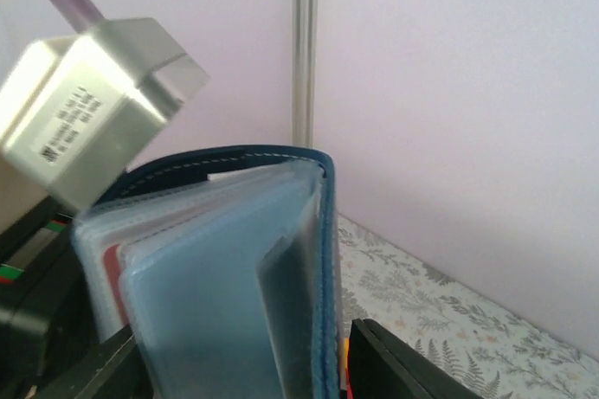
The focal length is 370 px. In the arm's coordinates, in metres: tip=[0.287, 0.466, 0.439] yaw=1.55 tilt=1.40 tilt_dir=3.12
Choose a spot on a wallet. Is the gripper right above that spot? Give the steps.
Wallet: at (205, 240)
Spot straight below the gripper: (256, 340)
Offset right in the picture ≈ -0.008 m
Offset up in the picture ≈ -0.001 m
Picture right, in the arm's axes = (cos(yaw), sin(yaw)) = (cos(1.55), sin(1.55)) = (0.021, 1.000)
Picture up, in the arm's axes = (-sin(yaw), cos(yaw)) = (-1.000, 0.021)
Move = offset right × picture right + offset up × picture up = -0.008 × (0.021, 1.000) + (-0.001) × (-1.000, 0.021) = (0.001, -0.008) m
Goal = tip + move = (0.287, 0.466) + (0.001, -0.008) = (0.288, 0.458) m
Length of the move = √(0.001² + (-0.008)²) = 0.008 m
Lined up (within 0.02 m)? 0.008 < 0.02, so yes
